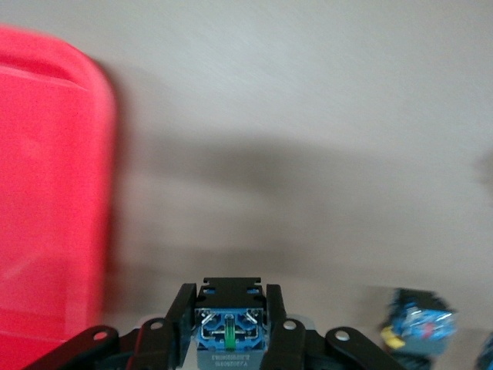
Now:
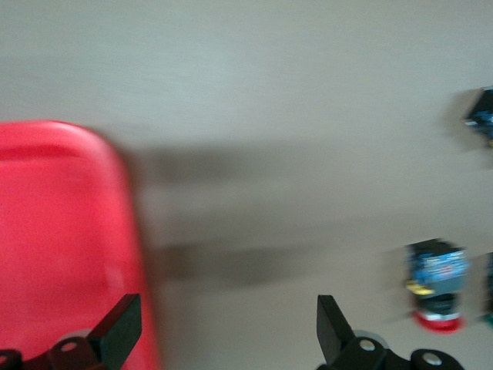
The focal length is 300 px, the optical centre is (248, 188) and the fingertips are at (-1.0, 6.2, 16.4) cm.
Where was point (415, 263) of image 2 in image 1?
[397, 309]
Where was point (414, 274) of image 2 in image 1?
[392, 320]
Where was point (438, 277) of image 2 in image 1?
[415, 332]
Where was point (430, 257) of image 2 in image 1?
[413, 307]
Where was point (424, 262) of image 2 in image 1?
[407, 312]
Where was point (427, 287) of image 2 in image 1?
[400, 337]
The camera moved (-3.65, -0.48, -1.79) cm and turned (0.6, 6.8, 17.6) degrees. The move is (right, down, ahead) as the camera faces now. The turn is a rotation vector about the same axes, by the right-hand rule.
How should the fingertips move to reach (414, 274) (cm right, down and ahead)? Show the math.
In image 1: (392, 320)
Lens distortion: small
Without the rotation = (392, 320) rotated by (-0.6, -6.8, -17.6) degrees = (383, 274)
Shift in x = 383 − 414 = -31 px
Pixels from centre = 383 − 248 = 135 px
Depth = (focal length × move right − pixels from centre × move ahead) / shift = (300 × (-3.65) − 135 × (-1.79)) / (-31) = (-1095 − (-241.65)) / (-31) = -853.35 / (-31) = 27.5 cm
Right of the camera = (x − centre x) × depth / focal length = (414 − 248) × 27.5 / 300 = 15.2 cm
Down from the camera = (y − centre y) × depth / focal length = (274 − 188) × 27.5 / 300 = 7.9 cm
From the fingertips = (right, down, depth) − fingertips = (15.2, 7.9, 27.5) − (-1.0, 6.2, 16.4) = (16.2, 1.7, 11.1) cm
Is that point where the fingertips would close? no
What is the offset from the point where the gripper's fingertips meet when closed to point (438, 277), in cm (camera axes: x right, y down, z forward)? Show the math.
In image 1: (415, 332)
Lens distortion: small
Without the rotation = (415, 332) rotated by (-0.6, -6.8, -17.6) degrees = (405, 278)
Shift in x = 405 − 438 = -33 px
Pixels from centre = 405 − 248 = 157 px
Depth = (focal length × move right − pixels from centre × move ahead) / shift = (300 × (-3.65) − 157 × (-1.79)) / (-33) = (-1095 − (-281.03)) / (-33) = -813.97 / (-33) = 24.7 cm
Right of the camera ≈ 15.8 cm
Down from the camera ≈ 7.4 cm
From the fingertips = (right, down, depth) − fingertips = (15.8, 7.4, 24.7) − (-1.0, 6.2, 16.4) = (16.8, 1.2, 8.3) cm
Is that point where the fingertips would close? no
